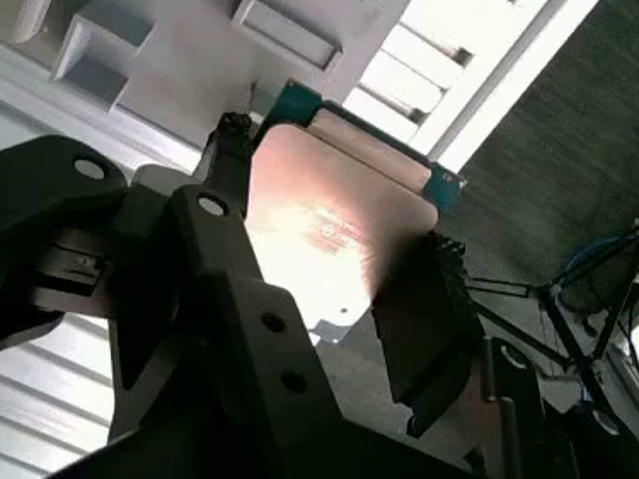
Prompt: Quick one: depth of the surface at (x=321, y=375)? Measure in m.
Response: 0.081 m

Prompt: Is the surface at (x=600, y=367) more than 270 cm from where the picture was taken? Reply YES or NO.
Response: NO

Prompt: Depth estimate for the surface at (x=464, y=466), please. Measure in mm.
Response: 92 mm

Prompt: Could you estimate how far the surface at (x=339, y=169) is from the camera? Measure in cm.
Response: 14.1 cm

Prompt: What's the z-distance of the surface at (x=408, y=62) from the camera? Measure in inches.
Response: 14.7 in

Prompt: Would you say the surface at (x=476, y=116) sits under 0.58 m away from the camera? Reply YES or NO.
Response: YES

